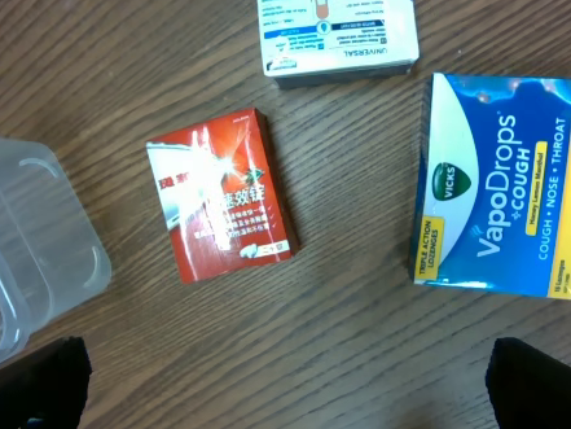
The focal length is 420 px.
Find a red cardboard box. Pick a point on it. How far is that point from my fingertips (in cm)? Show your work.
Where the fingertips would meet: at (281, 361), depth ≈ 9.5 cm
Red cardboard box: at (227, 222), depth ≈ 23.8 cm
Ahead = object depth - fingertip depth = 23.8 - 9.5 = 14.3 cm
Right of the fingertips ≈ -3.1 cm
Down from the fingertips ≈ -2.6 cm
Total distance = √(ahead² + right² + down²) = √(14.3² + (-3.1)² + (-2.6)²) = 14.9 cm
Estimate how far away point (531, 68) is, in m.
0.232
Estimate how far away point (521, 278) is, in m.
0.216
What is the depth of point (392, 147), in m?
0.249
